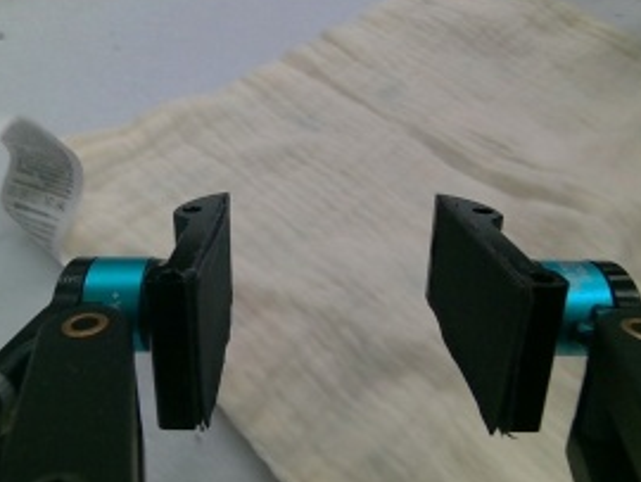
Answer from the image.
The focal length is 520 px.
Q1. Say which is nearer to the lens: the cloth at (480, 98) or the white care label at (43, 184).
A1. The white care label.

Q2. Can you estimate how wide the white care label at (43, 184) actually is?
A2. 1.1 in.

